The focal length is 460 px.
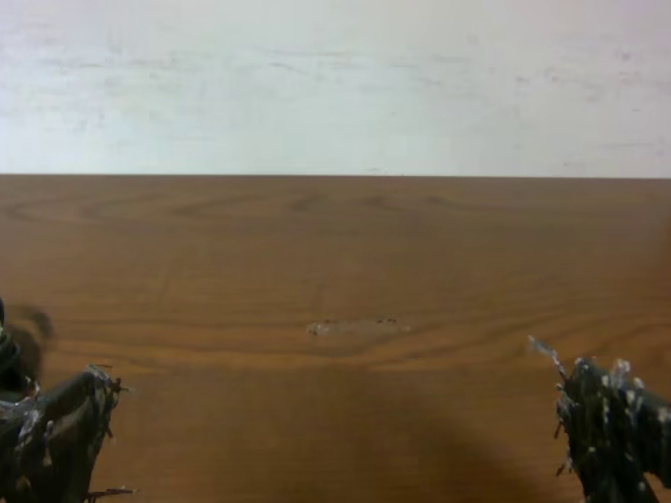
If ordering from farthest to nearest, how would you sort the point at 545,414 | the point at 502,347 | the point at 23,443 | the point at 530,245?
the point at 530,245 → the point at 502,347 → the point at 545,414 → the point at 23,443

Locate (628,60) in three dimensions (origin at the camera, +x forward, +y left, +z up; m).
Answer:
(0.563, -0.361, 0.236)

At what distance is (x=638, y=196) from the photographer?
1.962ft

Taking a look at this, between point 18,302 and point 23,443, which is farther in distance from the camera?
point 18,302

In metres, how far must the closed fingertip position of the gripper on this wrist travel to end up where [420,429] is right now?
0.21

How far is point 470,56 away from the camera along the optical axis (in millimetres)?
549

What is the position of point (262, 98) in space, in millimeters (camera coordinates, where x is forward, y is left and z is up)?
(559, 91, 190)

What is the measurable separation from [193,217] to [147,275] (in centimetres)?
11.3

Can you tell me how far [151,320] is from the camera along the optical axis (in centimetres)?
35.6

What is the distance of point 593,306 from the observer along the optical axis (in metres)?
0.40

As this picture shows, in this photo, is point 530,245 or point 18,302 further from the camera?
point 530,245

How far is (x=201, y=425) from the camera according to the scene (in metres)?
0.28

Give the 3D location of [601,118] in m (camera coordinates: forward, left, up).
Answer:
(0.598, -0.349, 0.175)

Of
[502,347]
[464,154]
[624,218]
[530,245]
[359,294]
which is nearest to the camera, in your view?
[502,347]

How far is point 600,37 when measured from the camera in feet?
1.79

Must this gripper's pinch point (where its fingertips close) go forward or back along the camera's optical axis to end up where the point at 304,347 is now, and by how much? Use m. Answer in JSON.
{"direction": "forward", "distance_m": 0.244}

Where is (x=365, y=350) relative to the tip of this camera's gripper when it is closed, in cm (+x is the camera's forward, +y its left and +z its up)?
(24.6, -2.5, -3.9)

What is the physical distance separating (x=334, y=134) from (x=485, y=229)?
0.742 feet

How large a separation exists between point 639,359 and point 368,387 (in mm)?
209

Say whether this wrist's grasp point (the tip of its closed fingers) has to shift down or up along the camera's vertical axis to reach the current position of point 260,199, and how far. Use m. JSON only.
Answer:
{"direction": "up", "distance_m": 0.097}

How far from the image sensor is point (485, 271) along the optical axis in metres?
0.43

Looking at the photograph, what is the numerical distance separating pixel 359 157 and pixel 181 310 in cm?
33.5

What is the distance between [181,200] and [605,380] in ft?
1.70

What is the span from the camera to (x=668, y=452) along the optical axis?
66mm

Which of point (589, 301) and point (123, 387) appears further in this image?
point (589, 301)

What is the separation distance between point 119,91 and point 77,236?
0.660 ft

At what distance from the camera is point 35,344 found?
328mm
